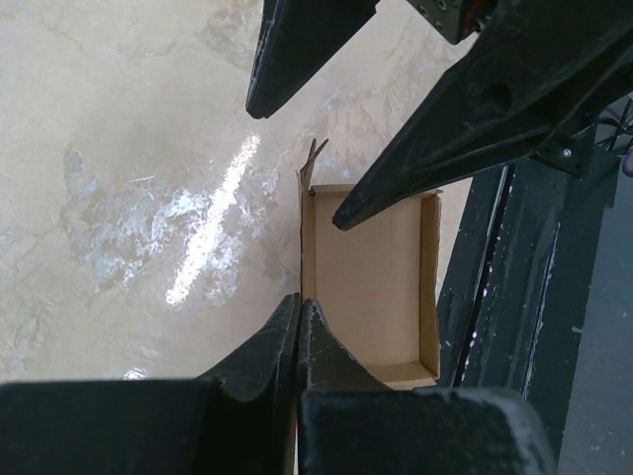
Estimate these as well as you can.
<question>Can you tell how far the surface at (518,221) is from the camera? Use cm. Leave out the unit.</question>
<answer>38.8</answer>
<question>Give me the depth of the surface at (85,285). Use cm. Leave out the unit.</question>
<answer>28.6</answer>
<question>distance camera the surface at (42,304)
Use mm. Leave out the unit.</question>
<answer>277</answer>
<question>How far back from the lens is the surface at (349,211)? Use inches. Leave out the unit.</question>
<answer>5.5</answer>
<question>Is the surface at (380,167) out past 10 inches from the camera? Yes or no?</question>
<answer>No</answer>
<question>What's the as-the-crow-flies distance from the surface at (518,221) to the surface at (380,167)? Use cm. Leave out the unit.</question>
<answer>32.0</answer>
